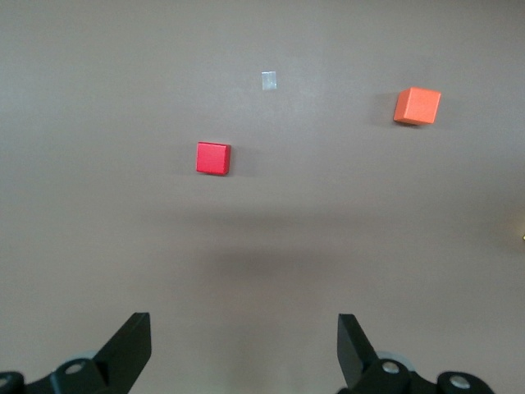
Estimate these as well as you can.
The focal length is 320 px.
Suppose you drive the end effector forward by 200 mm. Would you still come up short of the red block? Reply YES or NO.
YES

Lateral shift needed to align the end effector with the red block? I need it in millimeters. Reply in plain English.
With respect to the gripper tips, the lateral displacement of the red block is 73 mm to the left.

